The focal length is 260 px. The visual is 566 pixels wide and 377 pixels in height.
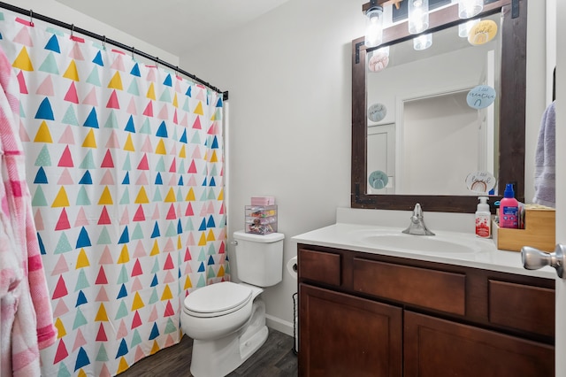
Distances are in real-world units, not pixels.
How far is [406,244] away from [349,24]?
1.33 metres

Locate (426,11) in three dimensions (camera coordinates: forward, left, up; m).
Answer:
(1.36, -0.74, 0.91)

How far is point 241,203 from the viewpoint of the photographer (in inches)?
84.8

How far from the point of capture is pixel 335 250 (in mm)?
1139

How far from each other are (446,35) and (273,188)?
1.34m

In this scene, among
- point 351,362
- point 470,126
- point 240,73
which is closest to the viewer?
point 351,362

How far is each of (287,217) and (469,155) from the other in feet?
3.69

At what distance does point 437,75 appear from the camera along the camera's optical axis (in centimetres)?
138

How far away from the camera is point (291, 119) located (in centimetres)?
187

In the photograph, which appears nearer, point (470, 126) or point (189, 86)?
point (470, 126)

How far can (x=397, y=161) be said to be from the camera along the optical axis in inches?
59.2

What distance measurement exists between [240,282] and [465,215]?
156 cm

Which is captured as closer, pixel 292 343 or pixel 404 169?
pixel 404 169

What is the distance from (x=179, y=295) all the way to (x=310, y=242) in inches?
46.3

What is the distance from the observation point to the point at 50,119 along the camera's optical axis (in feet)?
4.18

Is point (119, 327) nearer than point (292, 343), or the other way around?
point (119, 327)

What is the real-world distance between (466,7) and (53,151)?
210 centimetres

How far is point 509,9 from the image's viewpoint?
1188 millimetres

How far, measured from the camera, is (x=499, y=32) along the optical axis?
4.00 ft

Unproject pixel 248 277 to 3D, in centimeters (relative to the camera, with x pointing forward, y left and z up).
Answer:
(184, 24, -62)

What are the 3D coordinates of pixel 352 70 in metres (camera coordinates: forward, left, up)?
(1.60, -0.42, 0.71)

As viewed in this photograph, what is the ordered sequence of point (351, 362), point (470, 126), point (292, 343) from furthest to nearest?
1. point (292, 343)
2. point (470, 126)
3. point (351, 362)

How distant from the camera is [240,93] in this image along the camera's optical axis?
2137 mm
